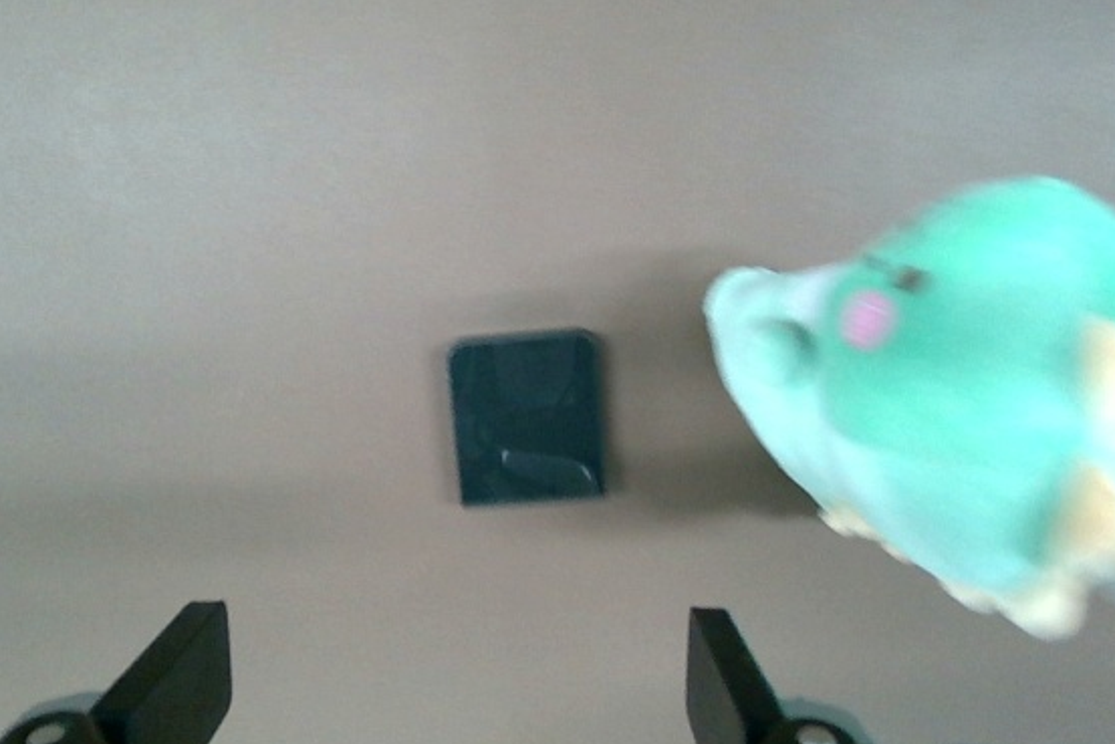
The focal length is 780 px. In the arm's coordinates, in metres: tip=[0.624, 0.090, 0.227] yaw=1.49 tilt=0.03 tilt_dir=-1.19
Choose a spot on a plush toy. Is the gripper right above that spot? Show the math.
Plush toy: at (948, 384)
Where the gripper would land: (504, 408)
Error right in the picture ≈ 0.127 m
Error up in the picture ≈ 0.040 m
Picture right, in the arm's axes = (cos(yaw), sin(yaw)) = (cos(1.49), sin(1.49)) = (0.081, 0.997)
Picture up, in the arm's axes = (-sin(yaw), cos(yaw)) = (-0.997, 0.081)
Move = error right × picture right + error up × picture up = 0.127 × (0.081, 0.997) + 0.040 × (-0.997, 0.081) = (-0.030, 0.130) m
Target = tip + move = (0.624, 0.090) + (-0.030, 0.130) = (0.594, 0.220) m
Length of the move = √((-0.030)² + 0.130²) = 0.133 m
Lined up (within 0.02 m)? 0.133 ≥ 0.02, so no
